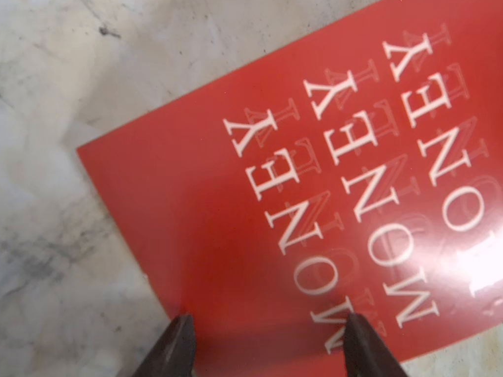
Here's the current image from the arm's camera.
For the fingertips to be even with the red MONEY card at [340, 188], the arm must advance 1.8 centimeters.
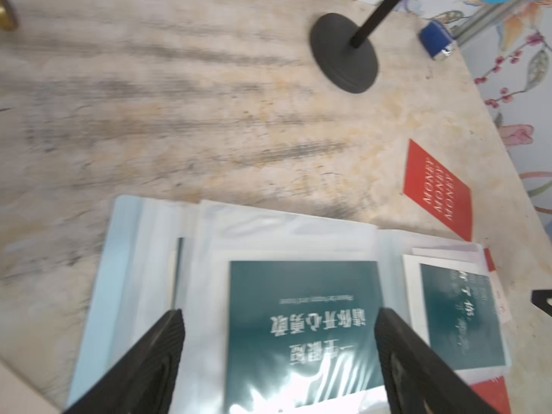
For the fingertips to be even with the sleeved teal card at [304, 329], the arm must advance 6.4 centimeters.
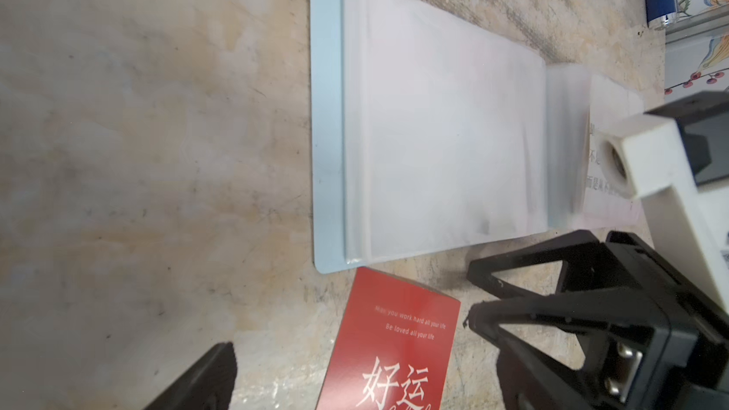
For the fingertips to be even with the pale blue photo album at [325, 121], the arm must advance 8.2 centimeters.
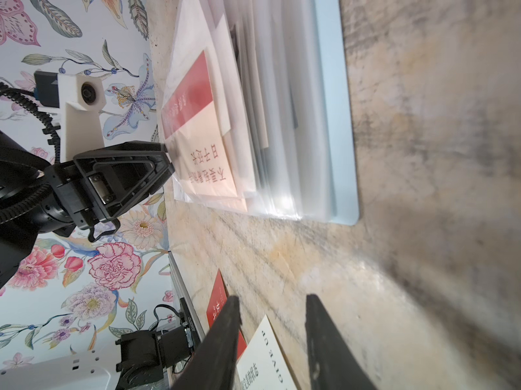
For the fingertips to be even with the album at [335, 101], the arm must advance 4.8 centimeters.
